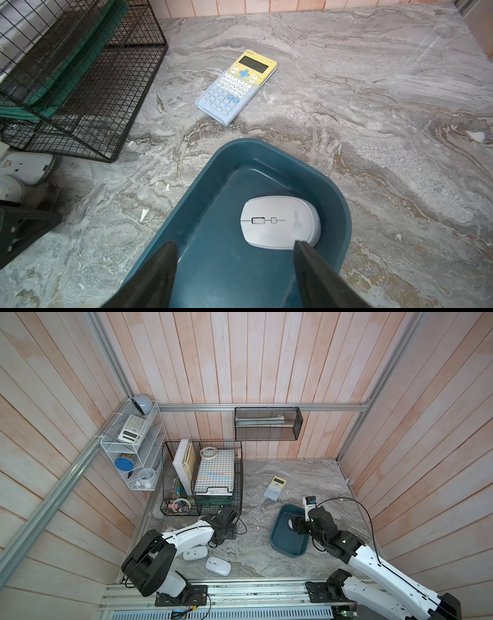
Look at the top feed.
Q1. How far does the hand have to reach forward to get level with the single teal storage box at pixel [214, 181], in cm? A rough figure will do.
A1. about 13 cm

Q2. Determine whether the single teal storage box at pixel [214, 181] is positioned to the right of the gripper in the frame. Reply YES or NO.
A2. NO

